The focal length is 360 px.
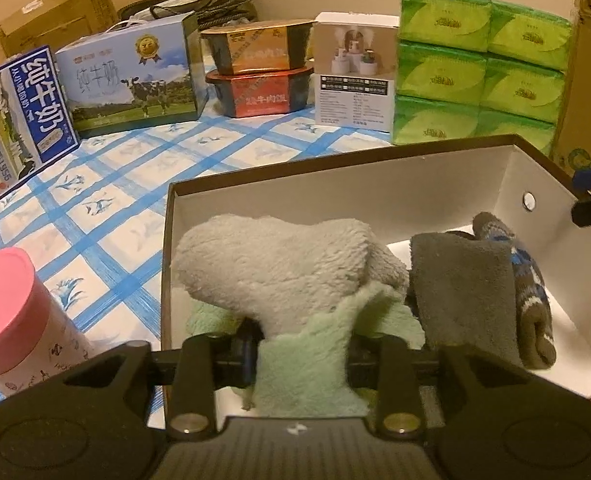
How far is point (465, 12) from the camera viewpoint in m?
0.387

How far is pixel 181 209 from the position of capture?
27.2cm

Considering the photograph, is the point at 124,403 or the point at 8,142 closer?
the point at 124,403

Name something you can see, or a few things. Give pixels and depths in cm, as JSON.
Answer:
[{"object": "white box", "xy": [352, 70], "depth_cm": 52.0}, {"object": "fluffy grey-and-green cloth", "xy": [287, 273], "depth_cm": 11.2}, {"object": "brown-rimmed box", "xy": [330, 167], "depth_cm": 29.1}, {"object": "dark grey cloth", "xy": [461, 293], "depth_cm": 24.6}, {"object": "pink-lidded cup", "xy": [0, 307], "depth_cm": 15.9}]

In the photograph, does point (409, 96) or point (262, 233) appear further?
point (409, 96)

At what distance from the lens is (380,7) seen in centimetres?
96.6

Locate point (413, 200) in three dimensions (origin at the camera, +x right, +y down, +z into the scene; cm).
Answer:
(11.5, -3.8, 33.8)

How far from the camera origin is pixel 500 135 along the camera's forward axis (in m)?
0.316

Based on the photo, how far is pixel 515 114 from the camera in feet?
1.462

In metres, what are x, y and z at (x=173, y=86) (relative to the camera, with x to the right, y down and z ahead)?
(-0.227, -0.284, 0.604)

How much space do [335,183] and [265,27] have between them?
0.397 m

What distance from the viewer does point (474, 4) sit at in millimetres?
375

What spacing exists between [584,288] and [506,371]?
0.932 feet

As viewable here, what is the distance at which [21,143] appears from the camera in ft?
1.668

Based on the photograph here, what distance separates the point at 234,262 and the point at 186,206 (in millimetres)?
177

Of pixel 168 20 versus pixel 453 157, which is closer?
pixel 453 157

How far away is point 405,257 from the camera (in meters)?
0.355

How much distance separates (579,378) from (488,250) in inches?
6.27
